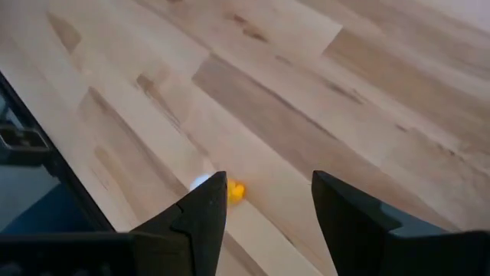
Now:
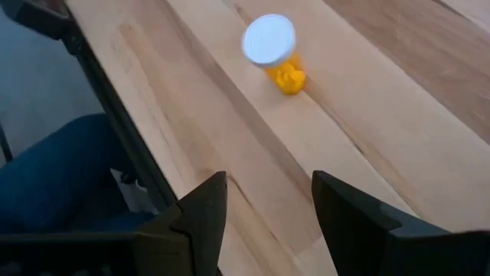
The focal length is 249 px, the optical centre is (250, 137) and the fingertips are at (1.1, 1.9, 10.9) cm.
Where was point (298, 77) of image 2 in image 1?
[239, 191]
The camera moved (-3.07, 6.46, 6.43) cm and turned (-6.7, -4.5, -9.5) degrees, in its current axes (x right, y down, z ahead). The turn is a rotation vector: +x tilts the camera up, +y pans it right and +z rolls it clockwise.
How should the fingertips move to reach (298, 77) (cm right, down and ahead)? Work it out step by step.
Same point in image 1: (239, 191)
Lens distortion: small
Without the rotation = (239, 191) rotated by (6.7, 4.5, 9.5) degrees = (252, 160)
Parallax in y = 160 - 77 = 83 px
Pixels from centre = 160 - 137 = 23 px
Depth = (focal length × move down - pixels from centre × move ahead) / parallax = (249 × 6.46 - 23 × 6.43) / 83 = (1608.54 - 147.89) / 83 = 1460.65 / 83 = 17.6 cm
Right of the camera = (x - centre x) × depth / focal length = (298 - 250) × 17.6 / 249 = 3.4 cm
Down from the camera = (y - centre y) × depth / focal length = (77 - 137) × 17.6 / 249 = -4.2 cm
From the fingertips = (right, down, depth) - fingertips = (3.4, -4.2, 17.6) - (1.1, 1.9, 10.9) = (2.3, -6.1, 6.7) cm
Between the fingers? no
